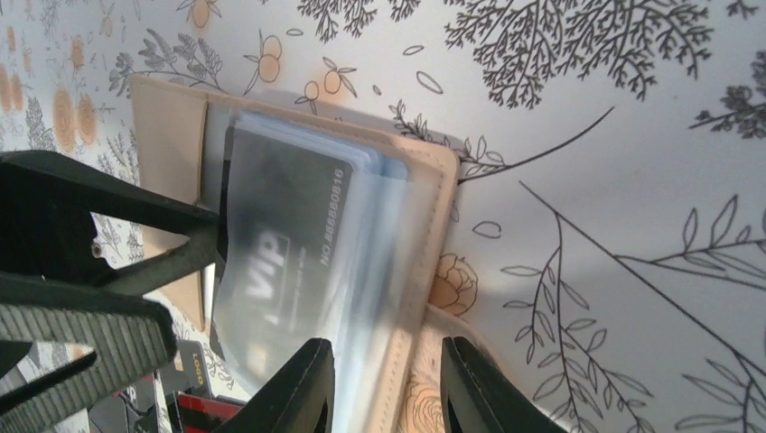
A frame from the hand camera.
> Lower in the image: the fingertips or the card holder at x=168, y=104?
The fingertips
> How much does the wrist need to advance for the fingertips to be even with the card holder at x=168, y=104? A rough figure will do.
91 millimetres
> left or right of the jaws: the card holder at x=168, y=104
Left
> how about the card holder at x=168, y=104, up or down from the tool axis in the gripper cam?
Up
